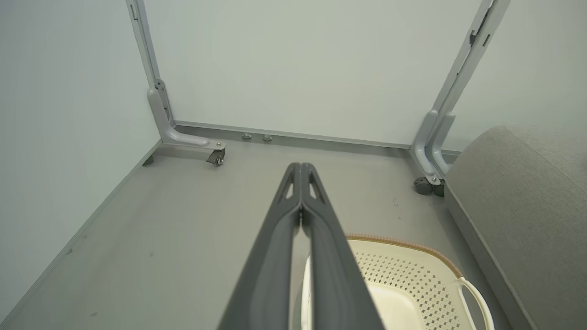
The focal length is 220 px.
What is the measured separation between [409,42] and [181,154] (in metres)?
0.888

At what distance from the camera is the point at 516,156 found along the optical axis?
1.628 feet

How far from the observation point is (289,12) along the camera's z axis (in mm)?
653

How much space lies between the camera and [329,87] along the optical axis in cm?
79.3

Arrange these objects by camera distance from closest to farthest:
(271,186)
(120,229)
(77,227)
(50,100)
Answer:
(50,100)
(77,227)
(120,229)
(271,186)

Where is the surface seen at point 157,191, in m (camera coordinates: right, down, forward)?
(-0.449, 0.056, 0.727)

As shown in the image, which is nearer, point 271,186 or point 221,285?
point 221,285

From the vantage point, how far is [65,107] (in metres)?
0.426

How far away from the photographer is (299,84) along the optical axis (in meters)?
0.790

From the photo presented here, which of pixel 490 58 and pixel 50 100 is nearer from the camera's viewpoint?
pixel 50 100

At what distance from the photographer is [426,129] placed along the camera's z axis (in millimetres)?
862

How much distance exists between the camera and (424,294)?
19.37 inches

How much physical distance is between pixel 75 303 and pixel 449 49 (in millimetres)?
1217

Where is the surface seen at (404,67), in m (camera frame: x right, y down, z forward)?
(0.367, -0.358, 0.735)

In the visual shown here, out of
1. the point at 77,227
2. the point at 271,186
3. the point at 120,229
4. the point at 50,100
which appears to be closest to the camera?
the point at 50,100

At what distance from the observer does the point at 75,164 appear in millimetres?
465

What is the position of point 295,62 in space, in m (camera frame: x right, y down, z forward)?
(0.004, -0.376, 0.744)

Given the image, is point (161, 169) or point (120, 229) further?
point (161, 169)

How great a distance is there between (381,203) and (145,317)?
733 mm

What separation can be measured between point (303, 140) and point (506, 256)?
76.6cm

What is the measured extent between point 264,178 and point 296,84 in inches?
14.02

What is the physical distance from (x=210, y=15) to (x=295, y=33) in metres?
0.265

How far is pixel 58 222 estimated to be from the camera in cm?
43.4
